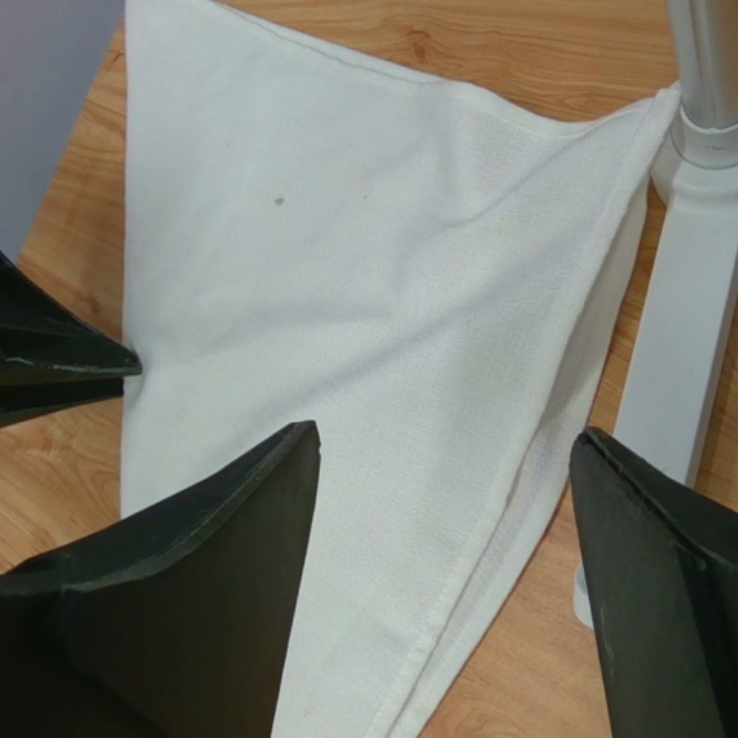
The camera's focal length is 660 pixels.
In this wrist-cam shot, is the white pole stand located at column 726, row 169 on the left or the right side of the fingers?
Right
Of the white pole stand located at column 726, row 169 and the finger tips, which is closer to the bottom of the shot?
The finger tips
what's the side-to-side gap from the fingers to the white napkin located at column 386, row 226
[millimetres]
Left: 28 millimetres
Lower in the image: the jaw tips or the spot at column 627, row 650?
The spot at column 627, row 650
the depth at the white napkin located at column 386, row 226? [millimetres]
~332 millimetres
